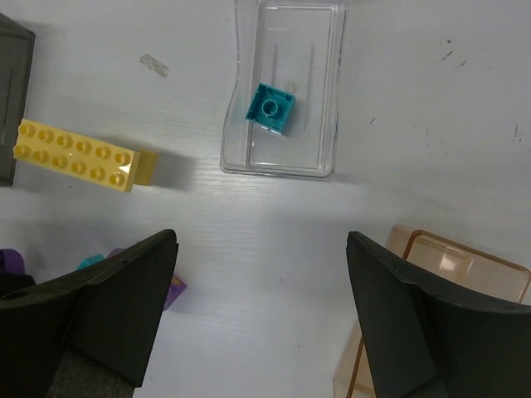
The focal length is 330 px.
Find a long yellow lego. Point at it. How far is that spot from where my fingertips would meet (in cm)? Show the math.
Where the fingertips would meet: pixel (260, 238), depth ≈ 14.9 cm
Long yellow lego: pixel (79, 153), depth ≈ 24.0 cm
Forward = object depth − fingertip depth = 24.0 − 14.9 = 9.1 cm
Right of the fingertips ≈ -13.8 cm
Down from the fingertips ≈ -5.1 cm
Straight-line distance = √(forward² + right² + down²) = √(9.1² + (-13.8)² + (-5.1)²) = 17.3 cm
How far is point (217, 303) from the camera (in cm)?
30.0
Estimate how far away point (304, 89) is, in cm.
28.4
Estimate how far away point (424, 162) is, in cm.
27.4
